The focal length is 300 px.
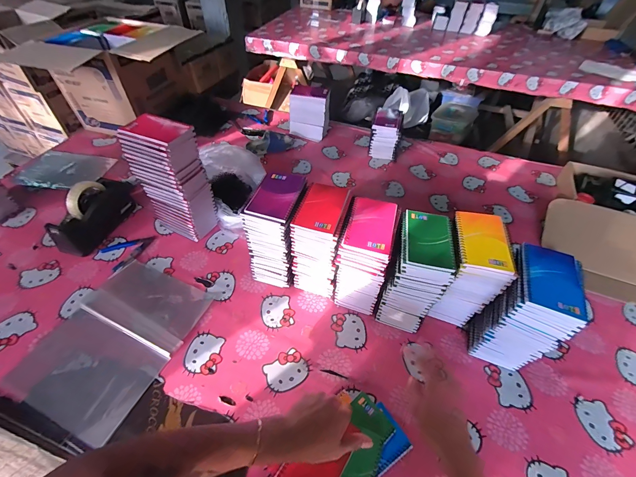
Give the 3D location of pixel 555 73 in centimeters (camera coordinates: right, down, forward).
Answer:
(138.9, -96.0, 174.6)

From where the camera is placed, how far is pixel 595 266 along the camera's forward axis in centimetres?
78.1

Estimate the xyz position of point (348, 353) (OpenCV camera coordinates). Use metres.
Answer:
(0.062, 0.237, 0.616)

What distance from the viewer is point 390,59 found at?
1.94 metres

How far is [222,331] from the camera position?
25.11 inches

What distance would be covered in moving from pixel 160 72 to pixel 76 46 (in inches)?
13.88

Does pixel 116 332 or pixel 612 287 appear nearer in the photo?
pixel 116 332

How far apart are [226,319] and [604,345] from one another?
824mm

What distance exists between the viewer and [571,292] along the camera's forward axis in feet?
1.53

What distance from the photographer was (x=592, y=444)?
1.723 ft

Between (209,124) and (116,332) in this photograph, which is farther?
(209,124)

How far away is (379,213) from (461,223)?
154mm

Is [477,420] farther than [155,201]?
No

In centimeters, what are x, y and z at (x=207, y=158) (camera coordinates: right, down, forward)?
(-35.1, -25.3, 94.6)

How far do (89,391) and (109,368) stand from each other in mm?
45

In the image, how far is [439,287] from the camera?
0.53 meters

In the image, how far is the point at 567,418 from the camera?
21.66 inches

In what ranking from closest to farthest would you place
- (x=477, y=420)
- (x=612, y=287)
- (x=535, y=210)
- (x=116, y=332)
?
(x=477, y=420), (x=116, y=332), (x=612, y=287), (x=535, y=210)

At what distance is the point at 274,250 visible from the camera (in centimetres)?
63.0

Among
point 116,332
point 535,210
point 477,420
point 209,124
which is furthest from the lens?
point 209,124

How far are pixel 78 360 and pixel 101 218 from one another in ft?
1.20

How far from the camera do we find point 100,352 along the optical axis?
601mm

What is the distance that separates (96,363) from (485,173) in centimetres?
122.6
